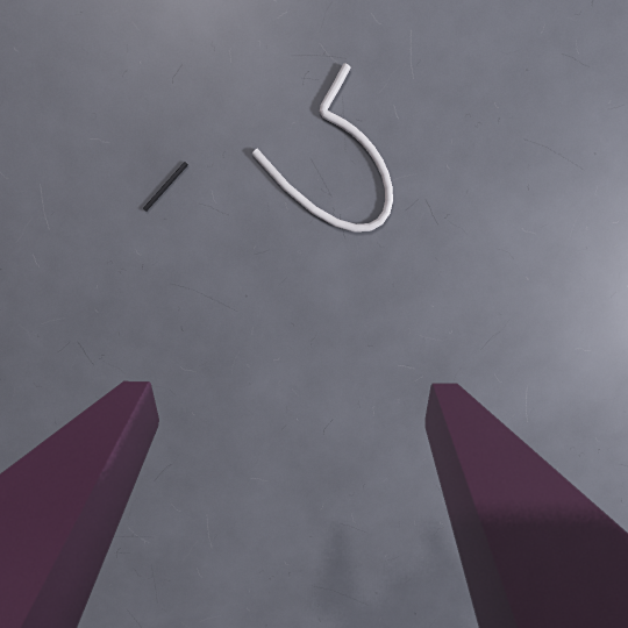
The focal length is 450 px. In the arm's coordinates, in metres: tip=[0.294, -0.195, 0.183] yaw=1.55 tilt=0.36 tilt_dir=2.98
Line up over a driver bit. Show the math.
Driver bit: pixel (165, 186)
Going straight down, the gripper lands at: (292, 282)
Offset right in the picture ~ -0.096 m
Offset up in the picture ~ 0.073 m
Picture right, in the arm's axes = (cos(yaw), sin(yaw)) = (cos(1.55), sin(1.55)) = (0.021, 1.000)
Picture up, in the arm's axes = (-sin(yaw), cos(yaw)) = (-1.000, 0.021)
Move = offset right * picture right + offset up * picture up = -0.096 * (0.021, 1.000) + 0.073 * (-1.000, 0.021) = (-0.075, -0.094) m
Goal = tip + move = (0.294, -0.195) + (-0.075, -0.094) = (0.219, -0.289) m
Length of the move = sqrt((-0.075)**2 + (-0.094)**2) = 0.120 m
Lined up before the move (within 0.02 m)? 0.120 >= 0.02, so no
